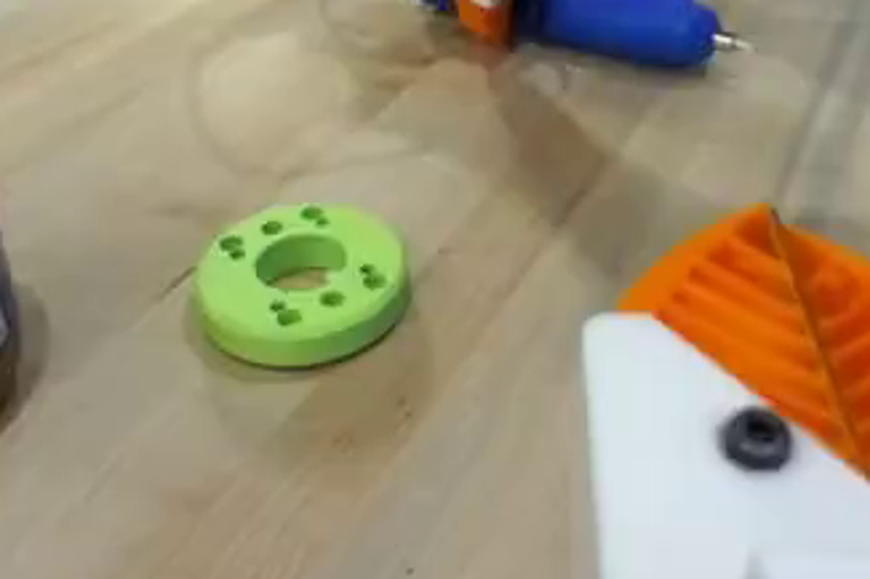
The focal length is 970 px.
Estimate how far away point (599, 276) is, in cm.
44.0
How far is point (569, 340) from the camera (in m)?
0.408
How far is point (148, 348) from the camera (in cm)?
39.8
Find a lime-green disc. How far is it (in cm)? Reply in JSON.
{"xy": [286, 326], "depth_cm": 38.7}
